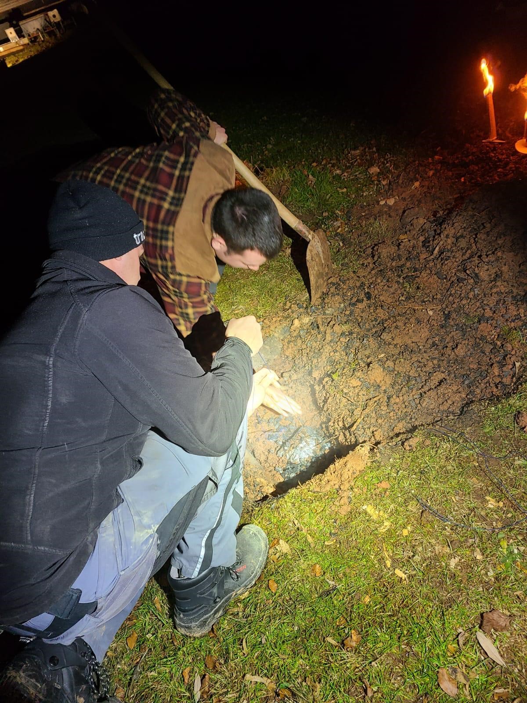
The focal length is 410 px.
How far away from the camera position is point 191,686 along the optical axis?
220 cm

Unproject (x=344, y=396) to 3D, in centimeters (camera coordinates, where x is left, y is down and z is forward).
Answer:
(-64, 35, 321)

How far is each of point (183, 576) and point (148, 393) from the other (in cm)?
121

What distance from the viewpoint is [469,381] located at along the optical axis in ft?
9.72

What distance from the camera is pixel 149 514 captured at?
70.1 inches

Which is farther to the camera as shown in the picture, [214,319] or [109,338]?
[214,319]

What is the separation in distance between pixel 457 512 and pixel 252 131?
621 centimetres

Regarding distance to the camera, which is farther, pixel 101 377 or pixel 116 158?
pixel 116 158

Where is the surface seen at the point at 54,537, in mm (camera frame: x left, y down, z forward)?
(740, 657, 1438)

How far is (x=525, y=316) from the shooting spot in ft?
10.0

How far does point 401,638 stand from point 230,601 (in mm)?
964

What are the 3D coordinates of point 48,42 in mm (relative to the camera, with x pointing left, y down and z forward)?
(5681, -8169, 10742)

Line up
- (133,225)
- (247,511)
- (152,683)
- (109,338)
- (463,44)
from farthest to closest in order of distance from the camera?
(463,44), (247,511), (152,683), (133,225), (109,338)

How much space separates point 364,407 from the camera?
3105 millimetres

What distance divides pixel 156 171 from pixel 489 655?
3.37 meters

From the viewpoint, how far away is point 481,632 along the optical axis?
80.6 inches

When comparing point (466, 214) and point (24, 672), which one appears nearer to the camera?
point (24, 672)

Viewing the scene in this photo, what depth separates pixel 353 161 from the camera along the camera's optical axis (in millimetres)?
4984

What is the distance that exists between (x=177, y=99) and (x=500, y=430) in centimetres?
354

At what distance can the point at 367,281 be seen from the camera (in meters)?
3.72

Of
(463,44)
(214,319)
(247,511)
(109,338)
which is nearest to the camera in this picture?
(109,338)

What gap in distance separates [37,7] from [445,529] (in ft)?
23.6

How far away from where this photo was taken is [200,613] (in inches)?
87.6
